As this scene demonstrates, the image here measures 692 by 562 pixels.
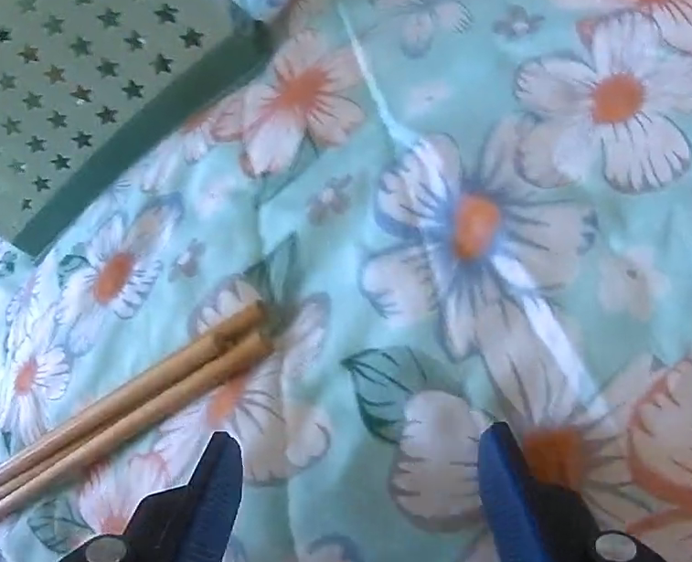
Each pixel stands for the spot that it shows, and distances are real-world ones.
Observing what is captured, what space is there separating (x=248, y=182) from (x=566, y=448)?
0.138 m

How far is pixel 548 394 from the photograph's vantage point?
117 mm

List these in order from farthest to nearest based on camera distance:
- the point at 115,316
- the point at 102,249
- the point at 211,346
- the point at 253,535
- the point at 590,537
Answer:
the point at 102,249, the point at 115,316, the point at 211,346, the point at 253,535, the point at 590,537

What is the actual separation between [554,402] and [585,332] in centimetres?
1.8

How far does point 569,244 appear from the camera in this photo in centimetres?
12.9

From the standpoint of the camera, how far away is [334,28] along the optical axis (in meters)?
0.212

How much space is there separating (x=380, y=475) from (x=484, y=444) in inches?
1.07

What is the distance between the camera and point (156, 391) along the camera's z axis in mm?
171

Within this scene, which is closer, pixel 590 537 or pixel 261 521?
pixel 590 537

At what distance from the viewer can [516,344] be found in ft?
0.411

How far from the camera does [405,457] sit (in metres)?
0.125

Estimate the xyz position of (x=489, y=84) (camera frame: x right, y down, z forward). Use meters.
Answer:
(0.045, -0.062, 0.165)

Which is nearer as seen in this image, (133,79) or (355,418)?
(355,418)

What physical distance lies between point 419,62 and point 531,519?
15.3 cm

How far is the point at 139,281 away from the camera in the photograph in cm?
20.1

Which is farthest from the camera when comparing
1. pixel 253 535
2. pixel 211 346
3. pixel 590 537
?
pixel 211 346

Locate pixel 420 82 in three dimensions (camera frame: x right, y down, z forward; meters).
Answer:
(0.024, -0.066, 0.179)

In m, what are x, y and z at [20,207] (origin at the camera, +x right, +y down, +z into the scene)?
(-0.172, -0.040, 0.261)

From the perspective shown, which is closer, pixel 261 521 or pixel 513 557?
pixel 513 557

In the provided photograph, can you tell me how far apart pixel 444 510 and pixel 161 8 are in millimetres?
210

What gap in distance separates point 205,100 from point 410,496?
18.7cm

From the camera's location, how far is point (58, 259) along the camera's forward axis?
0.246 meters

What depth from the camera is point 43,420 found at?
20.4 centimetres
